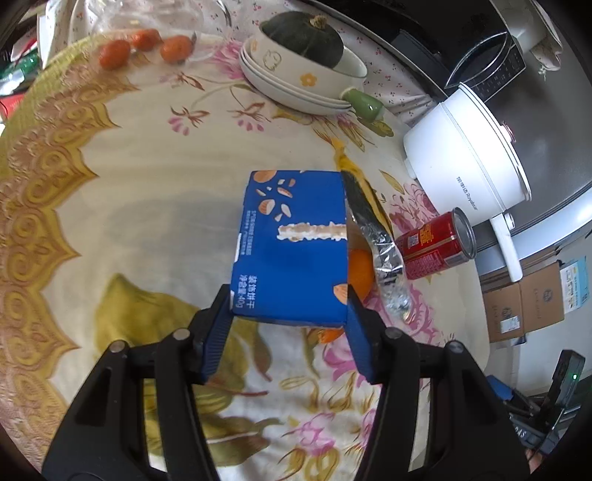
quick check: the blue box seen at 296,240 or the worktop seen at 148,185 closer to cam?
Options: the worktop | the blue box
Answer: the blue box
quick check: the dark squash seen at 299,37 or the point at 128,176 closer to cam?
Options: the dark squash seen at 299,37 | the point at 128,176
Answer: the point at 128,176
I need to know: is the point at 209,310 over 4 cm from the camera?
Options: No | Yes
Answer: Yes
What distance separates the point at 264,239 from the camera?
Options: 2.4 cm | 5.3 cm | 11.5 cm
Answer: 11.5 cm
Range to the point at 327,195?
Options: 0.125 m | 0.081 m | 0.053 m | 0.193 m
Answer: 0.125 m
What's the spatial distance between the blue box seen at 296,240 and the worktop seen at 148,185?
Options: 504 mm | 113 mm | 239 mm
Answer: 113 mm
